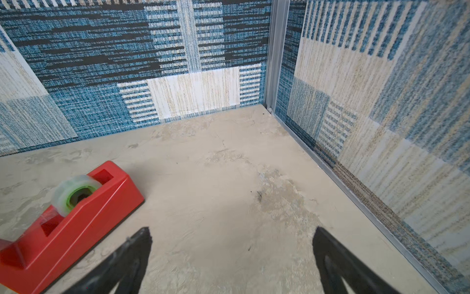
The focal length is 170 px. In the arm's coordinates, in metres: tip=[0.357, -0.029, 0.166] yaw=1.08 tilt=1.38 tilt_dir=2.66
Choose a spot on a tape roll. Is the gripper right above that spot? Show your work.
Tape roll: at (76, 193)
Spot straight below the gripper: below the picture
Error right in the picture ≈ -0.208 m
Error up in the picture ≈ 0.087 m
Picture right, in the arm's axes = (cos(yaw), sin(yaw)) = (cos(1.08), sin(1.08)) = (0.471, 0.882)
Picture up, in the arm's axes = (-sin(yaw), cos(yaw)) = (-0.882, 0.471)
Move = error right * picture right + error up * picture up = -0.208 * (0.471, 0.882) + 0.087 * (-0.882, 0.471) = (-0.175, -0.142) m
Goal = tip + move = (0.357, -0.029) + (-0.175, -0.142) = (0.182, -0.171) m
Distance to move = sqrt((-0.175)^2 + (-0.142)^2) = 0.225 m
Lined up (within 0.02 m)? 0.225 >= 0.02, so no
